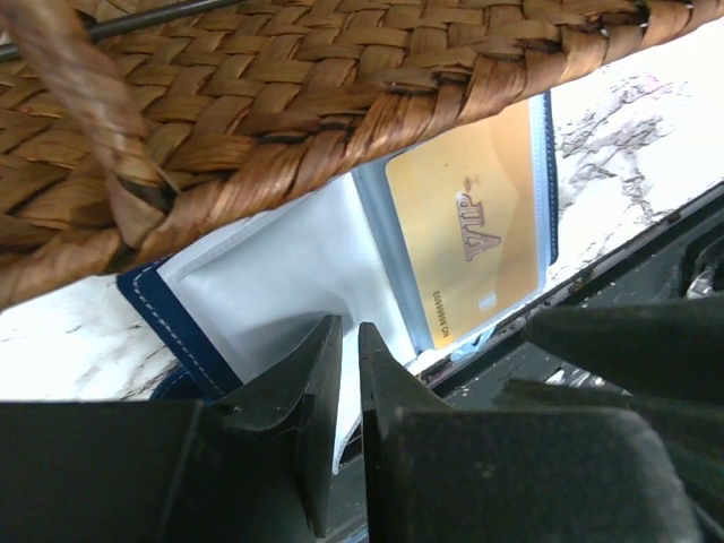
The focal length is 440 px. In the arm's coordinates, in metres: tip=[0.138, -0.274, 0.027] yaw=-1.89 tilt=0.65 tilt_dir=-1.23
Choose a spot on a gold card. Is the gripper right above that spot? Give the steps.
Gold card: pixel (464, 189)
Where the gripper would land: (339, 325)
Gap right in the picture: about 0.045 m
Gap up in the picture: about 0.043 m
Picture right, in the arm's axes = (cos(yaw), sin(yaw)) = (cos(-1.89), sin(-1.89)) = (-0.314, -0.949)
Picture up, in the arm's axes = (-sin(yaw), cos(yaw)) = (0.949, -0.314)
Move = gap right * picture right + gap up * picture up = 0.045 * (-0.314, -0.949) + 0.043 * (0.949, -0.314) = (0.027, -0.056) m
Goal = tip + move = (0.138, -0.274) + (0.027, -0.056) = (0.165, -0.330) m
Distance to move = sqrt(0.027^2 + (-0.056)^2) = 0.062 m
Lined up (within 0.02 m)? 0.062 >= 0.02, so no
